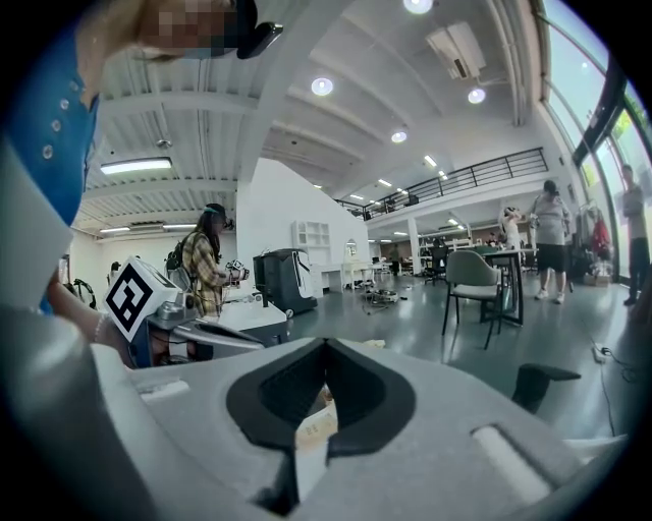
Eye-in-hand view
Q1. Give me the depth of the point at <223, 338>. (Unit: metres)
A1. 0.139m

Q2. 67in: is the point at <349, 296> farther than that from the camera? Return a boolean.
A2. True

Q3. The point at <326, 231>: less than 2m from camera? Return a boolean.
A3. False

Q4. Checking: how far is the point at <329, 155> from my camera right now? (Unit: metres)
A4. 6.307m

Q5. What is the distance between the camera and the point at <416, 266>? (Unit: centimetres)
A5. 553.2cm

